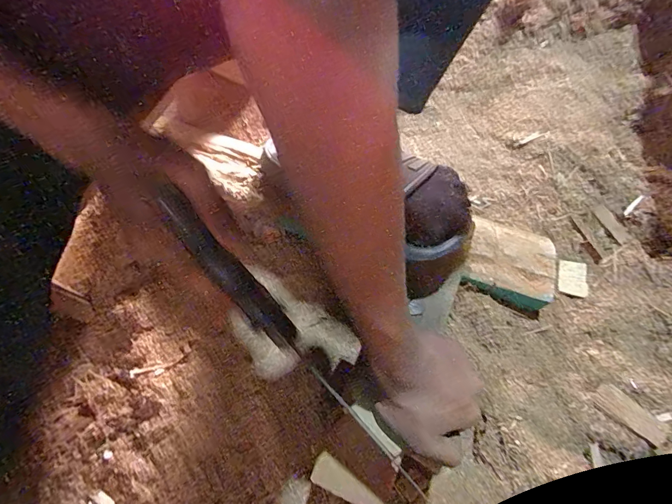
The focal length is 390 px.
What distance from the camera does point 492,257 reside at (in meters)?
0.434

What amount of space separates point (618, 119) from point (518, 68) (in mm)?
158

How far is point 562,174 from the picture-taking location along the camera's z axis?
49.9cm

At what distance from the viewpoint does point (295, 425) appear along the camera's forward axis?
1.402ft

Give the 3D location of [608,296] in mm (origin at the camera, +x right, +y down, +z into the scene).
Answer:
(314, 51, 447)

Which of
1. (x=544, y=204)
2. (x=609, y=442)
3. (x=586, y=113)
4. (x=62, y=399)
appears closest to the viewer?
(x=609, y=442)

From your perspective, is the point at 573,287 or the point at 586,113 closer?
the point at 573,287

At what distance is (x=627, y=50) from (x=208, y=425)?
0.771m

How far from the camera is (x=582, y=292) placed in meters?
0.452

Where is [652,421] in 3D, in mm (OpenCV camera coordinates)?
(315, 169, 386)

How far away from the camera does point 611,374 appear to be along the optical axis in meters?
0.410

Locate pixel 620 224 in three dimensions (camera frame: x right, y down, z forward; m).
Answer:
(0.358, -0.035, 0.488)

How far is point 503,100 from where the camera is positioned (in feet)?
1.894

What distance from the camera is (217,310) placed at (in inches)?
18.60

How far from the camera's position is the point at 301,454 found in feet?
1.361

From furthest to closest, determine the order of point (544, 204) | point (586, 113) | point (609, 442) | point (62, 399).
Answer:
point (586, 113) → point (544, 204) → point (62, 399) → point (609, 442)

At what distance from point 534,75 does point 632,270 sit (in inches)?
12.45

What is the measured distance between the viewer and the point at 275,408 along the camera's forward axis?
435mm

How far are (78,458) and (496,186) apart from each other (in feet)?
1.891

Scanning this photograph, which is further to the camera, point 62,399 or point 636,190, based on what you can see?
point 636,190

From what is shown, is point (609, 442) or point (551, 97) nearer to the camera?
point (609, 442)

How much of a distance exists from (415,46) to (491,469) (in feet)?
1.752

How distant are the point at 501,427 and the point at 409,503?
0.391 ft
